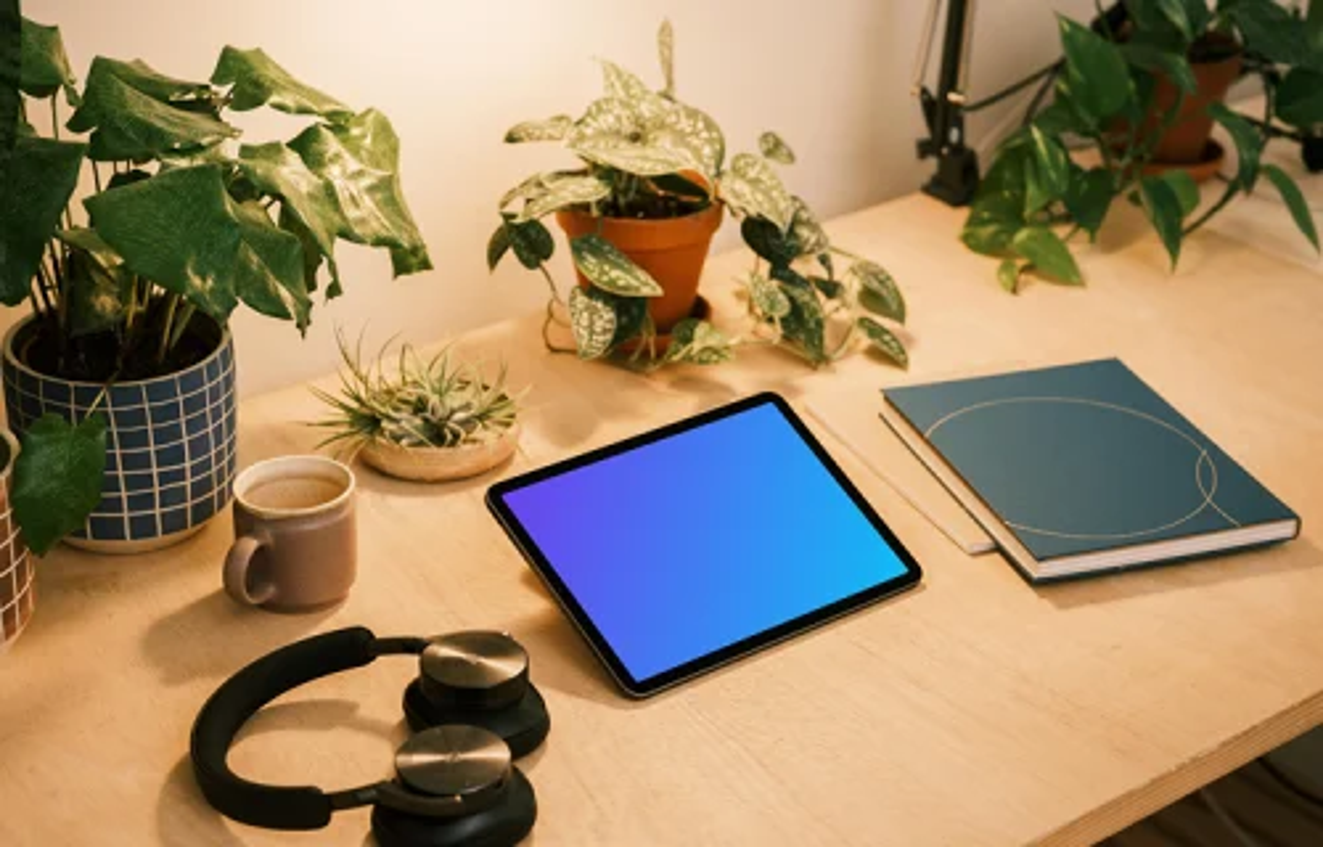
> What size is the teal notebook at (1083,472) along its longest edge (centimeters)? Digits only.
28
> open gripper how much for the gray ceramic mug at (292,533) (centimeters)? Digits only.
7
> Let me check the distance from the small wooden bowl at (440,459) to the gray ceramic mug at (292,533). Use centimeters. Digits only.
17
